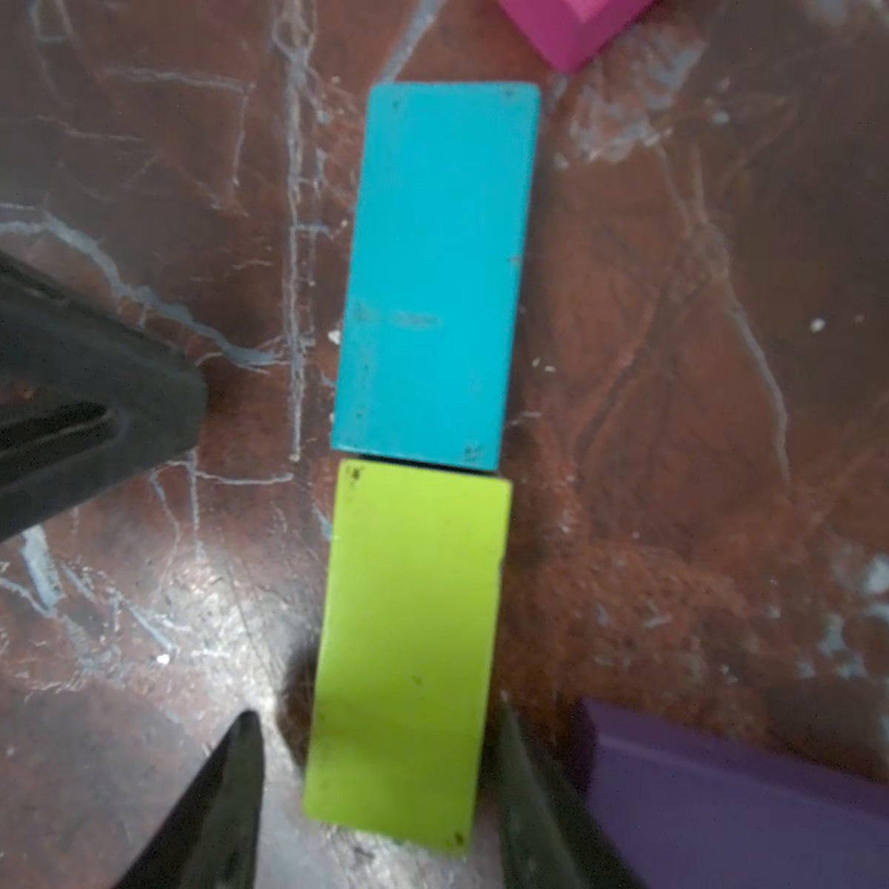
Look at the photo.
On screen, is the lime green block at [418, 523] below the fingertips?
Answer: no
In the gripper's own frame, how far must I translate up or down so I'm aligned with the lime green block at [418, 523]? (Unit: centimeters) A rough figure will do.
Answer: 4 up
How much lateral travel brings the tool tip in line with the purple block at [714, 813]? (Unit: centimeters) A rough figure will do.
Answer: 5 right
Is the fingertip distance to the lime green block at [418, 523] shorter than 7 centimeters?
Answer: yes
